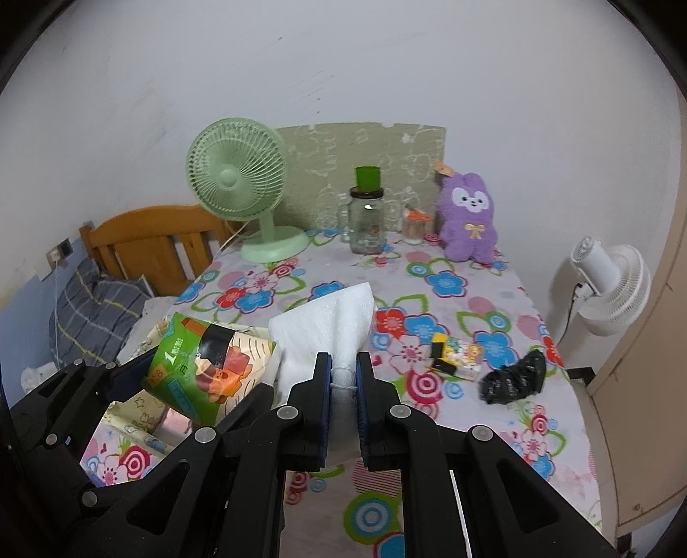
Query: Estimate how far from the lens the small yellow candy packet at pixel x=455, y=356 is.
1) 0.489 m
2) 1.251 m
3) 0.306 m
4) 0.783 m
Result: 3
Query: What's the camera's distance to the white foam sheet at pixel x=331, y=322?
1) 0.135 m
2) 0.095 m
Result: 1
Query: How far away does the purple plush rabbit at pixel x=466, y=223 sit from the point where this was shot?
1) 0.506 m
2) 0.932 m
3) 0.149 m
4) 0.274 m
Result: 1
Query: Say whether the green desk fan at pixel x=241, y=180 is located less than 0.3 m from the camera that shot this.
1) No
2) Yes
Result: 1
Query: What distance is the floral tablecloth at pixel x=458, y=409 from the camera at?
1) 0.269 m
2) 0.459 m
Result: 1
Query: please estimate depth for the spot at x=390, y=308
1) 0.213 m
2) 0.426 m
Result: 2
